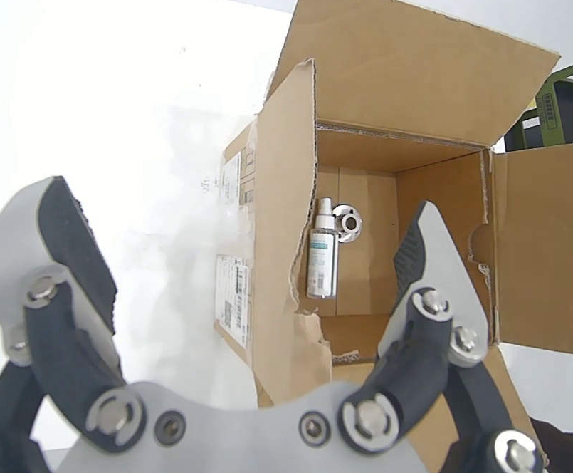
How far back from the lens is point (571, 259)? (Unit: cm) about 41.7 cm
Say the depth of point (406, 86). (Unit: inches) about 13.0 in
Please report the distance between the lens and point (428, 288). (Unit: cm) about 9.5 cm
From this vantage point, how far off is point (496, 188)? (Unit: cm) about 43.6 cm
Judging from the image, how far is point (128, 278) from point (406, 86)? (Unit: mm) about 381 mm
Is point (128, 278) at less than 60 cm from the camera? yes
